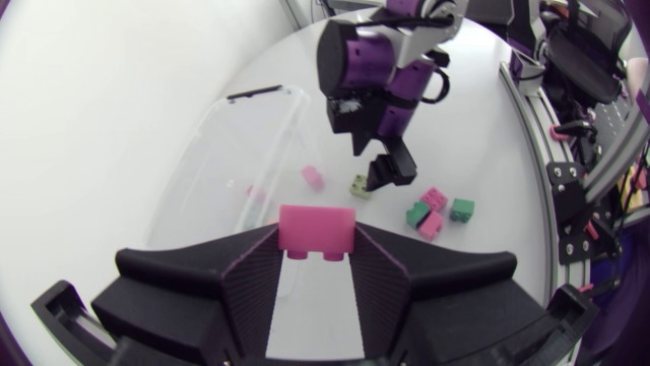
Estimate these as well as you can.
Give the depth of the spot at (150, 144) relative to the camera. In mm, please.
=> I'd say 543 millimetres.
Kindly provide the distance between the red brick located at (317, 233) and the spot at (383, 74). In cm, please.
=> That's roughly 16.8 centimetres.
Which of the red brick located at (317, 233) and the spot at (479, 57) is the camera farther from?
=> the spot at (479, 57)
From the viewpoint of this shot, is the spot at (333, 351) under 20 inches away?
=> yep
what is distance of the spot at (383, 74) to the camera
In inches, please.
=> Looks like 7.9 inches.
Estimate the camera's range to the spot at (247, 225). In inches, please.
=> I'd estimate 7.9 inches.
